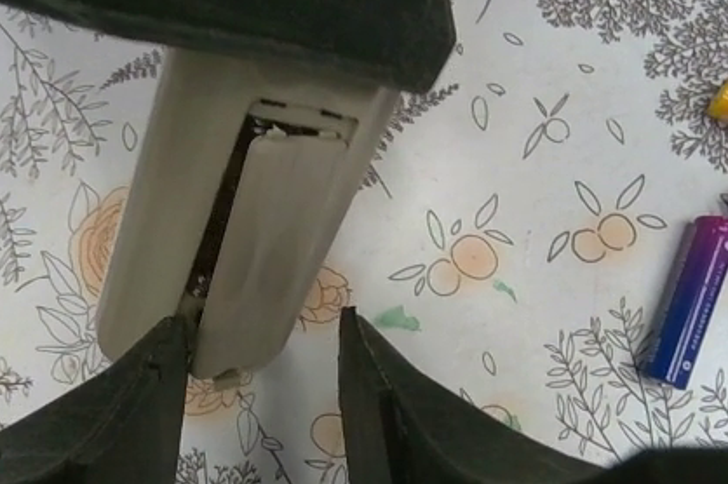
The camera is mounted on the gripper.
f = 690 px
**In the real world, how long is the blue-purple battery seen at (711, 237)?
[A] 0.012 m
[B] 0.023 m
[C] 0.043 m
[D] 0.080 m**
[C] 0.043 m

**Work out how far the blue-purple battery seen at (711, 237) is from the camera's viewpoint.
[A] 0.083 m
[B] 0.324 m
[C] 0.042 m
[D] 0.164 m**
[D] 0.164 m

